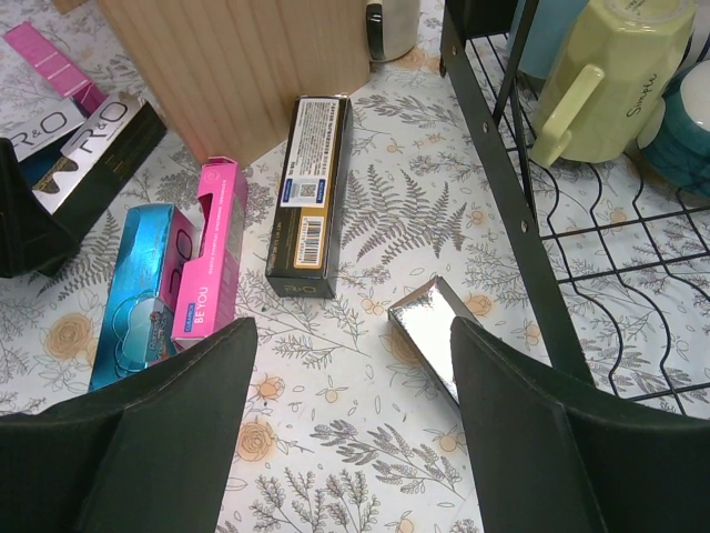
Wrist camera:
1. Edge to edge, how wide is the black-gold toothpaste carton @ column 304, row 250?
2.0 inches
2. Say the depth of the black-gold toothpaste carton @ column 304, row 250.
13.0 inches
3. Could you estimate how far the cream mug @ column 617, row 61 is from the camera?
11.2 inches
